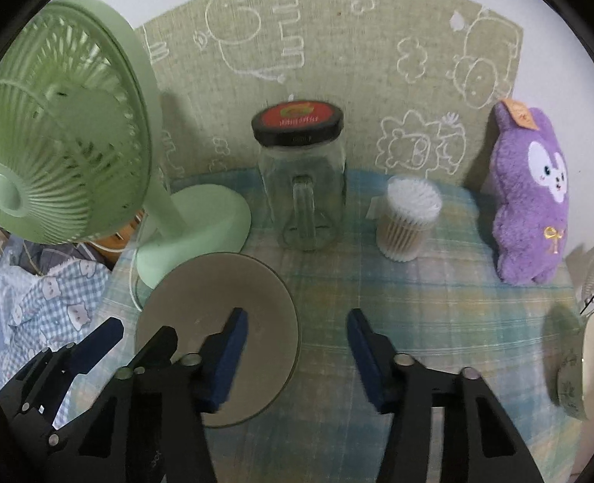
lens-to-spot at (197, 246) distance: 248 millimeters
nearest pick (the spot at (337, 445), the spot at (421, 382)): The spot at (421, 382)
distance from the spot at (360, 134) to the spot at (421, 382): 277 millimeters
